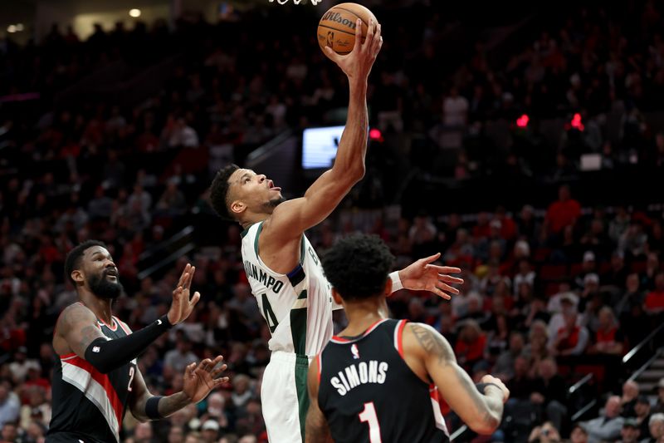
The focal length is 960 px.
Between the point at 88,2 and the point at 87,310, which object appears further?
the point at 88,2

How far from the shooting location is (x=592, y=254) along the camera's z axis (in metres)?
14.1

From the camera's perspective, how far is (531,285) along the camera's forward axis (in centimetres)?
1373

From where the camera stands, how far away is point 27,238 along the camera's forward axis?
20547 mm

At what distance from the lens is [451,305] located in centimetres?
1412

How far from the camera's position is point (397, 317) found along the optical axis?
14016 mm

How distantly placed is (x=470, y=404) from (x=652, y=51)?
16021mm

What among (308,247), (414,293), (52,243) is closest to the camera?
(308,247)

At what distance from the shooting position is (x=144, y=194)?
66.9 feet

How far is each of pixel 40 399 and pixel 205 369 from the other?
9.12 m

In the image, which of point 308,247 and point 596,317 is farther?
point 596,317

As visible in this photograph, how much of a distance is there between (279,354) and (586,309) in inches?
334

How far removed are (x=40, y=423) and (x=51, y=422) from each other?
823 cm

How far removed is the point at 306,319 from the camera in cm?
527

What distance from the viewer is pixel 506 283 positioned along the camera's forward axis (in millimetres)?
13773

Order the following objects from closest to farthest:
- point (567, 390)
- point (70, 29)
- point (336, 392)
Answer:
1. point (336, 392)
2. point (567, 390)
3. point (70, 29)

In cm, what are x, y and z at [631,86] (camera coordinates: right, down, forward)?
(549, -247, 1755)

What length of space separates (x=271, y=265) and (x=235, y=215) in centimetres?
60

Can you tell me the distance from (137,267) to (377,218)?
4.87 metres

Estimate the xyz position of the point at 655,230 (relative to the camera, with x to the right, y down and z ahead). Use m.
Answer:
(4.75, 0.13, 14.04)

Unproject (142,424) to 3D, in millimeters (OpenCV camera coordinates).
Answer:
(-2518, 2689, 12688)

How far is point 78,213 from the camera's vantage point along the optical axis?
813 inches

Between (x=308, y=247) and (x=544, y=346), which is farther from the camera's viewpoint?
(x=544, y=346)
